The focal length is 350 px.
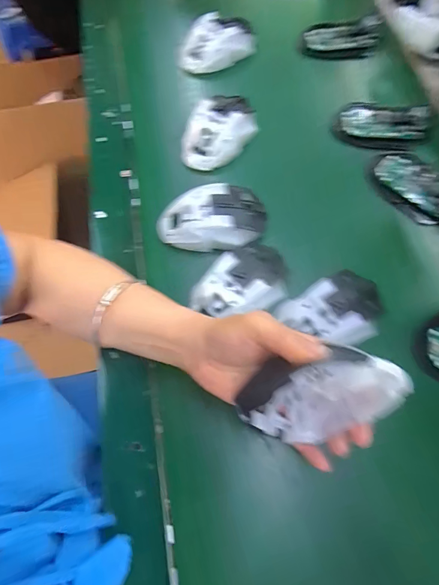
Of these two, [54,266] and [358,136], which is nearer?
[54,266]

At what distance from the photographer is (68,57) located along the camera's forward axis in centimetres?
100.1

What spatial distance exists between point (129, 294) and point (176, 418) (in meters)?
0.214

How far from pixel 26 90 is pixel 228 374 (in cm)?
126.2

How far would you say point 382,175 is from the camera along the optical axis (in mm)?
398

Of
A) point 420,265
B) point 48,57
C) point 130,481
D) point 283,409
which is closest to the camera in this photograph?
point 283,409

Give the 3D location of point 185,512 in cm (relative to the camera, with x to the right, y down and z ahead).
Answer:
(-4.0, 25.8, 40.7)

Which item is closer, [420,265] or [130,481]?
[130,481]

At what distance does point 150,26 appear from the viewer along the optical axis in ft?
2.011

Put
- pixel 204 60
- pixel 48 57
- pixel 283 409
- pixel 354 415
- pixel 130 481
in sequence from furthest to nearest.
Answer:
pixel 48 57
pixel 204 60
pixel 130 481
pixel 283 409
pixel 354 415

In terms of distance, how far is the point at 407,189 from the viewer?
394 millimetres

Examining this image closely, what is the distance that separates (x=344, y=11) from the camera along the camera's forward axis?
1.713 feet

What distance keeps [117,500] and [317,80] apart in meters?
0.547

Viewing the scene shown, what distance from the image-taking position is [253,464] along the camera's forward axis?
431mm

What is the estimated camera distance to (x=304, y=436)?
26.1 cm

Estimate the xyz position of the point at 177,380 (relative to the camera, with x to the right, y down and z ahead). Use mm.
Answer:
(-53, 112, 443)

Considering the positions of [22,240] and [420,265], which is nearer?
[22,240]

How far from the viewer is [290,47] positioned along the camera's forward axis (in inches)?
19.20

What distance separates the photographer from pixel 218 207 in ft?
1.176

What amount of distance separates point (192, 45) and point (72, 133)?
1.235 ft

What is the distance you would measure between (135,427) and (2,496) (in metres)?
0.127

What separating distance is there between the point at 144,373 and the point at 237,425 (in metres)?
0.177

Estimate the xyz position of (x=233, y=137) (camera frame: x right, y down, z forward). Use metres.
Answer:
(0.016, -0.179, 0.401)
